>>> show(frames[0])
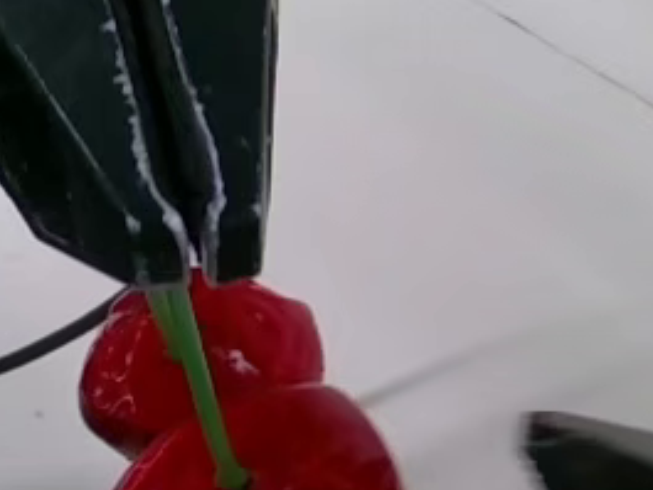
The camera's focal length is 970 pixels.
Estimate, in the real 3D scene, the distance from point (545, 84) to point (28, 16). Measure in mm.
411 millimeters
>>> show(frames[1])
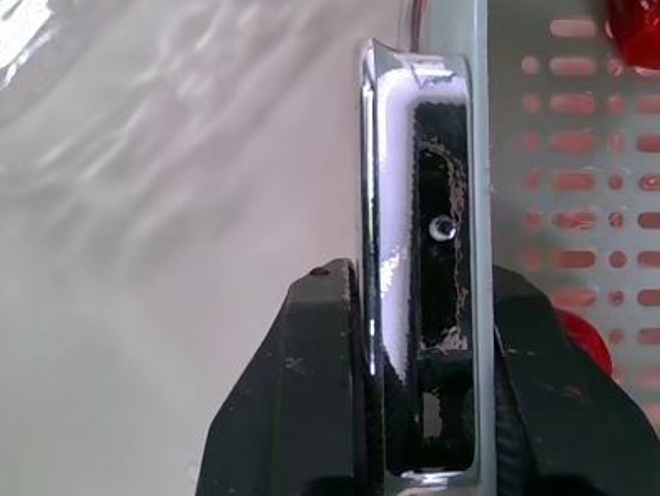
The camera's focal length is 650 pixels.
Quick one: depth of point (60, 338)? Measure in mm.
171 millimeters
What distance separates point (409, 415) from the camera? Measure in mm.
68 millimeters
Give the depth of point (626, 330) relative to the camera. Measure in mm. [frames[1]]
144 millimeters
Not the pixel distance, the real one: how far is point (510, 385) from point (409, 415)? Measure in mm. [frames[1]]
11 millimeters
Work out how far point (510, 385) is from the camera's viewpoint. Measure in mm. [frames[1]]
65 millimeters
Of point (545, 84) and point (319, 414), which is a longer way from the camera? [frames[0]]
point (545, 84)
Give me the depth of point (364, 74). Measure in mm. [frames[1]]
69 millimeters
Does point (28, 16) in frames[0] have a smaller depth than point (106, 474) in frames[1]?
yes
